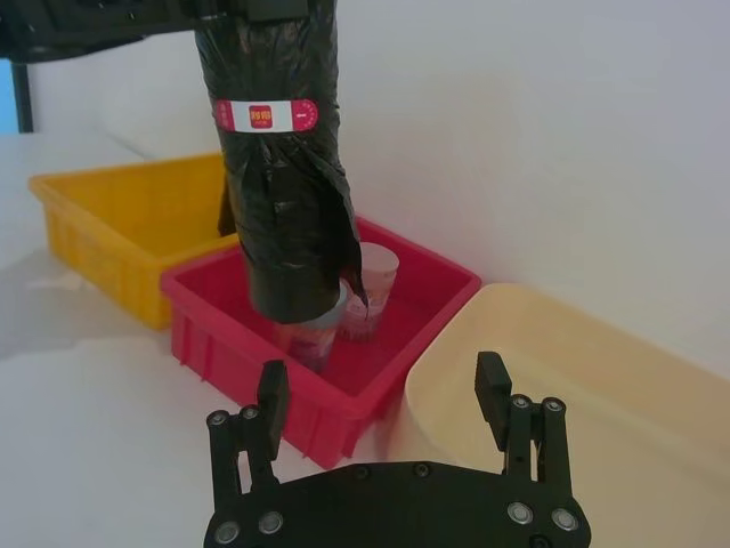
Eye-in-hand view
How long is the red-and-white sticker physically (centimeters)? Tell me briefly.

3.5 cm end to end.

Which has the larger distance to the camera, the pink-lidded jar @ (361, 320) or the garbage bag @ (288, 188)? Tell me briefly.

Looks like the pink-lidded jar.

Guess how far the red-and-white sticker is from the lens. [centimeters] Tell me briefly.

The camera is 14.9 cm from the red-and-white sticker.

